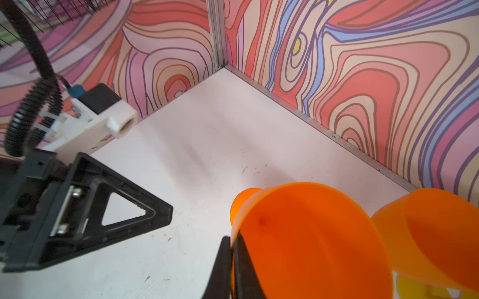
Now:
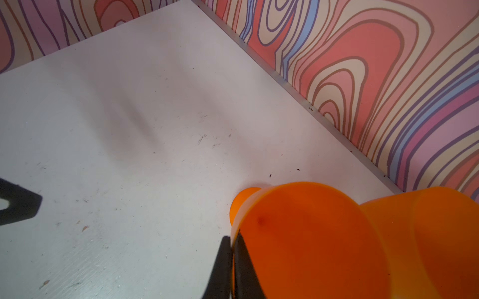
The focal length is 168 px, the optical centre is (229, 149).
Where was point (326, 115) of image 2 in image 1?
[349, 140]
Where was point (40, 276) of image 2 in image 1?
[144, 273]
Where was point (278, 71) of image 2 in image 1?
[300, 109]
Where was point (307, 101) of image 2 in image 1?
[330, 130]
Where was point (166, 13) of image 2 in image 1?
[209, 81]
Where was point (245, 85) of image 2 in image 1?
[273, 124]
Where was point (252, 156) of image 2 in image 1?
[286, 180]
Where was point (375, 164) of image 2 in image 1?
[407, 181]
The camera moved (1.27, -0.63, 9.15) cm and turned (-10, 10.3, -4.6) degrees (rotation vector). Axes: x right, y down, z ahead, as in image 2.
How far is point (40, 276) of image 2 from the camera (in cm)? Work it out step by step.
Same point in image 1: (144, 273)
Lens distortion: small, but non-square pixels can throw off triangulation
Depth by eye ≈ 20.5 cm
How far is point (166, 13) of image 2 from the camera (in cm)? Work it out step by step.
Same point in image 1: (209, 81)
Lens distortion: small, but non-square pixels can throw off triangulation
Depth by eye ≈ 39.5 cm
